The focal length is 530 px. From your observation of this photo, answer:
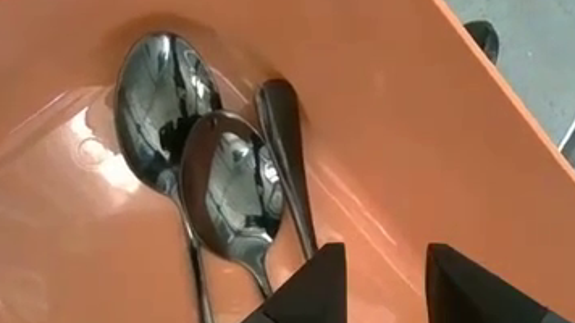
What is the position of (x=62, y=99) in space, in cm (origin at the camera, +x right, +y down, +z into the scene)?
(-9.0, -2.5, 22.1)

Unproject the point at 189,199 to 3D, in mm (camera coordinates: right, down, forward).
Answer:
(-39, 15, 215)

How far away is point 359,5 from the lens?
17.0 cm

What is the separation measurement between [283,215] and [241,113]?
50 mm

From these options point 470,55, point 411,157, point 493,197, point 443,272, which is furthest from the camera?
point 411,157

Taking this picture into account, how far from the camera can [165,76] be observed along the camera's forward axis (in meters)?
0.209

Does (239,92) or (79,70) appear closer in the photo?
(79,70)

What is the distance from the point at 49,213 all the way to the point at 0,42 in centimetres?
7.6

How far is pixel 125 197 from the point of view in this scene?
0.752 ft

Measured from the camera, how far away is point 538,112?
1.287 meters

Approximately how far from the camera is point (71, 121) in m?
0.225

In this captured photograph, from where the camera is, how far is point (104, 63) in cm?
22.2

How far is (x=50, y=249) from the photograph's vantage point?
0.219 meters

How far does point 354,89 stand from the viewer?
0.669 ft

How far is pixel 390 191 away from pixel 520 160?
0.264 feet

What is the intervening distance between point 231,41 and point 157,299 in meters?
0.115

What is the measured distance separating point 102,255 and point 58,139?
5.1 centimetres

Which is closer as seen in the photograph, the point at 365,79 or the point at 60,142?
the point at 365,79

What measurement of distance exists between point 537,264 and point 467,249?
3.5 cm

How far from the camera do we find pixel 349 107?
0.701ft

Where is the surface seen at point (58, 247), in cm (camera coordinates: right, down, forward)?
(-9.2, 3.5, 22.0)

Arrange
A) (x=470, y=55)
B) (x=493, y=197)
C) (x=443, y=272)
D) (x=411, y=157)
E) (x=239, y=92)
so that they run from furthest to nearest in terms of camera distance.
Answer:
1. (x=239, y=92)
2. (x=411, y=157)
3. (x=493, y=197)
4. (x=470, y=55)
5. (x=443, y=272)

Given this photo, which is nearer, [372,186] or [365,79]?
[365,79]
